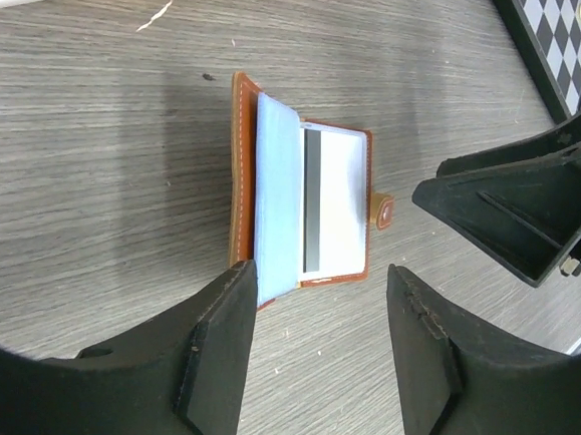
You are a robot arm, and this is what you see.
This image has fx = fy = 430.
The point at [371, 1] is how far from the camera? 31cm.
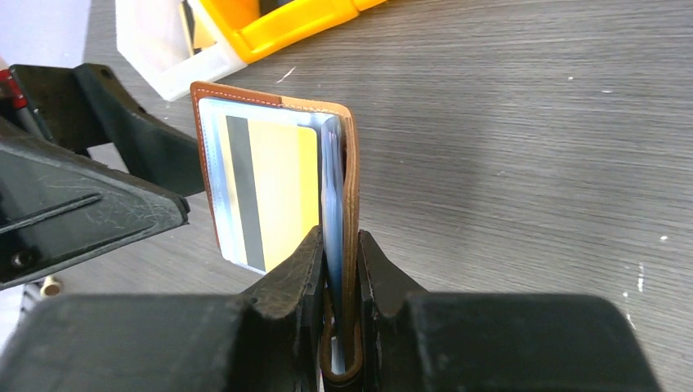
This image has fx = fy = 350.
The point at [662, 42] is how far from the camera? 20cm.
